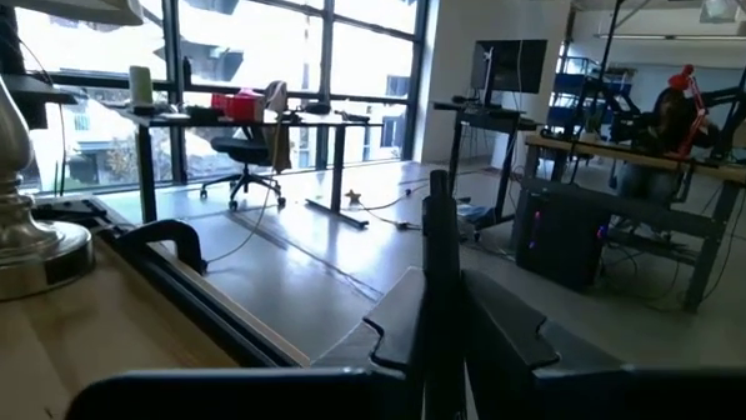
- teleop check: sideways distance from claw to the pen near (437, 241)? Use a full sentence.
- The off-center distance of the pen near (437, 241) from the gripper centerline is 0.1 inches left.
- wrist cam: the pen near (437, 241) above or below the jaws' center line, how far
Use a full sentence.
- Looking through the wrist camera, the vertical separation between the gripper's forward line and the pen near (437, 241) is 0.5 inches up.
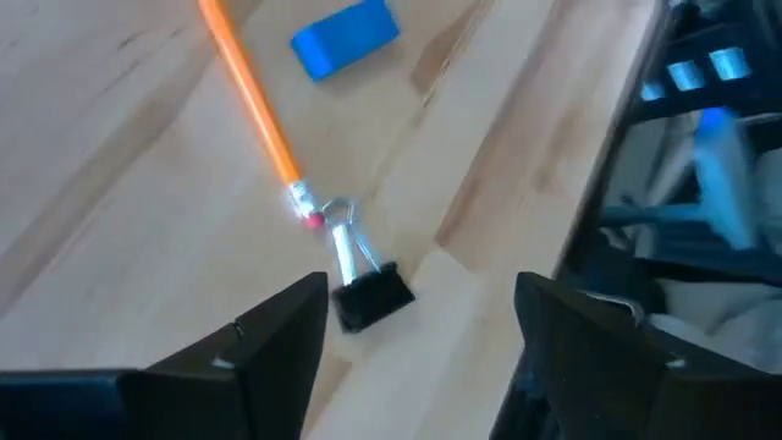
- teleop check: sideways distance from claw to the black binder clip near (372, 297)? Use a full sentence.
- The off-center distance of the black binder clip near (372, 297) from the gripper centerline is 0.8 inches left.
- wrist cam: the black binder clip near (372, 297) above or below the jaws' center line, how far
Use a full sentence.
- Looking through the wrist camera, the vertical separation between the gripper's forward line and the black binder clip near (372, 297) is 1.4 inches down.
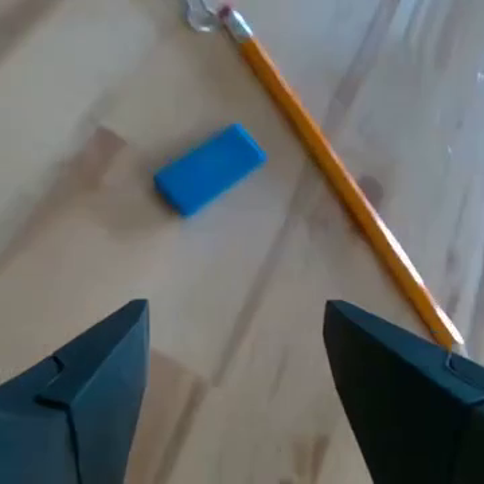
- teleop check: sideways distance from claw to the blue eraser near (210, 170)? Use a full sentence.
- The off-center distance of the blue eraser near (210, 170) from the gripper centerline is 0.3 inches left.
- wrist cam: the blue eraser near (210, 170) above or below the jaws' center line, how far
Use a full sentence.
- Looking through the wrist camera, the vertical separation between the gripper's forward line and the blue eraser near (210, 170) is 0.9 inches up.
